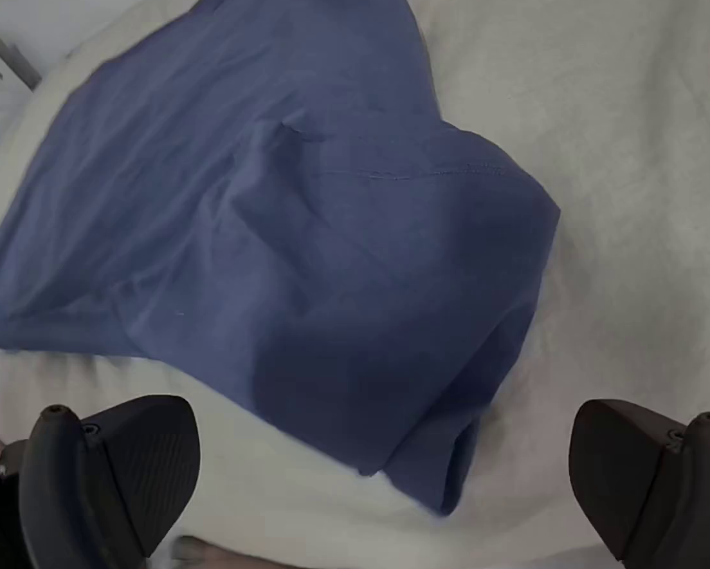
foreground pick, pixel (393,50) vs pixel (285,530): pixel (285,530)
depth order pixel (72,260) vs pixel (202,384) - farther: pixel (72,260)
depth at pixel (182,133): 25.4 centimeters
